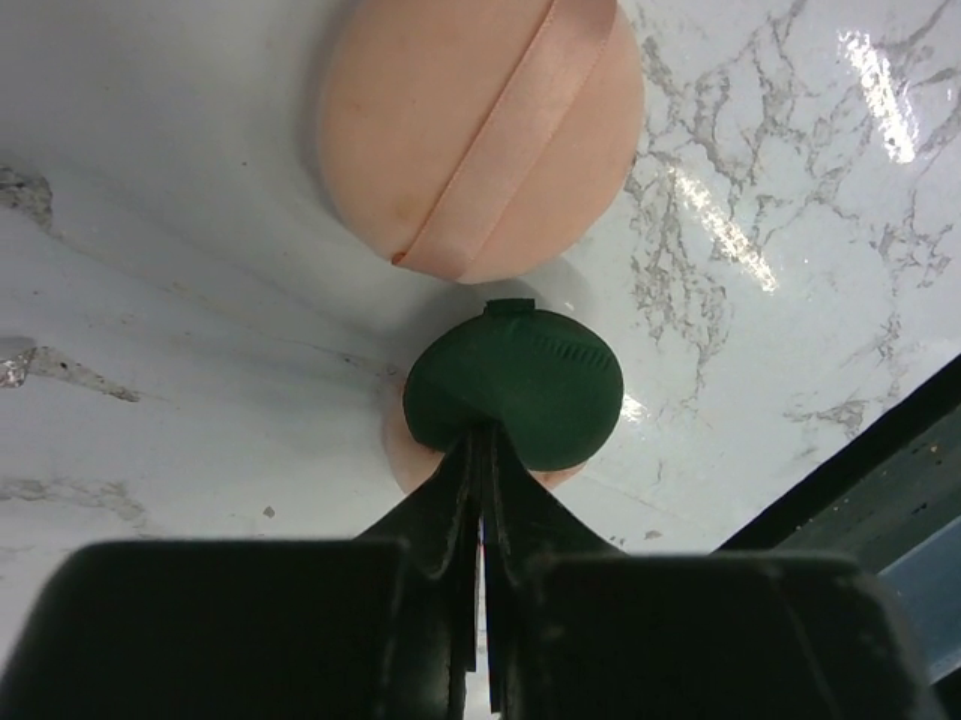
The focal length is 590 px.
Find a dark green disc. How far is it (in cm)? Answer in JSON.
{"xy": [526, 368], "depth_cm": 13.4}
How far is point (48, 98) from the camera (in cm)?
8.7
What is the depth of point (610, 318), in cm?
15.3
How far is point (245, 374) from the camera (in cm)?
12.8
